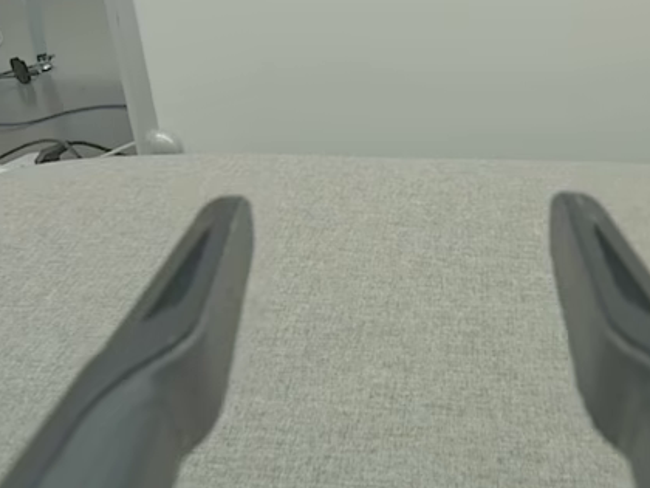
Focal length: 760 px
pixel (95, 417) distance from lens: 7.2cm
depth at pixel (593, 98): 62.8cm
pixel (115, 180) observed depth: 45.5cm
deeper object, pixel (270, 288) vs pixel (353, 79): pixel (353, 79)
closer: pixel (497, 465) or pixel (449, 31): pixel (497, 465)
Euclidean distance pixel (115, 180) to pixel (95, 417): 40.0cm
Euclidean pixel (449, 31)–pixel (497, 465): 45.2cm
